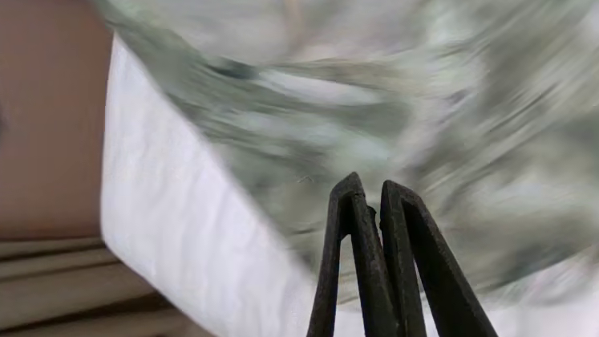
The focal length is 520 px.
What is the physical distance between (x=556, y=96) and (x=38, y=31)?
1.555 meters

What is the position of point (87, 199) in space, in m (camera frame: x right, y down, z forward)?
(-0.699, 0.105, 1.743)

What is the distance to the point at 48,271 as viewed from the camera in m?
1.616

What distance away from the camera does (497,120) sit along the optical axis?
0.375 metres

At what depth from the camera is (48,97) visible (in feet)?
5.266

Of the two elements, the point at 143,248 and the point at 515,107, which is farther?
the point at 143,248

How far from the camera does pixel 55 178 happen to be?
1662 millimetres

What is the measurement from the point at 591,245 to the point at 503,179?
0.253 ft

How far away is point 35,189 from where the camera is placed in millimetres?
1629

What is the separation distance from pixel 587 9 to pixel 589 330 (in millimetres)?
227

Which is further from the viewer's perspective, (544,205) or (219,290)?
(219,290)

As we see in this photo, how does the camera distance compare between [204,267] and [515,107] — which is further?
[204,267]

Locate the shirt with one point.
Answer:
(424, 87)

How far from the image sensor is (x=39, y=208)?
5.403 feet

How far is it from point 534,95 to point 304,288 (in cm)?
31.5

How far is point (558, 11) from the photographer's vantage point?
0.355 m

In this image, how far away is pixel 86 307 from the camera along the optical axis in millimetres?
1676

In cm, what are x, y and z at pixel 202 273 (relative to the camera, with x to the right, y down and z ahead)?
(-13.0, 14.1, 69.0)
